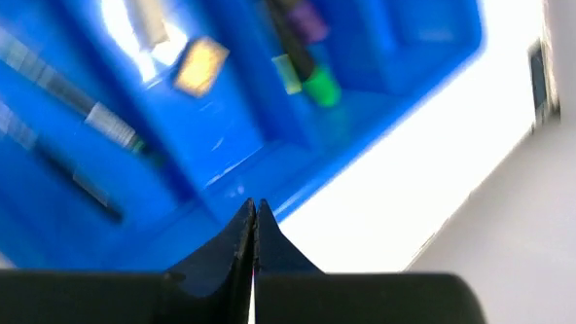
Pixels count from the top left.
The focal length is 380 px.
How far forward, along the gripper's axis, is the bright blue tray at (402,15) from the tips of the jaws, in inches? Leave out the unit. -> 9.9
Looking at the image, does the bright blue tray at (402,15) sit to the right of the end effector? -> Yes.
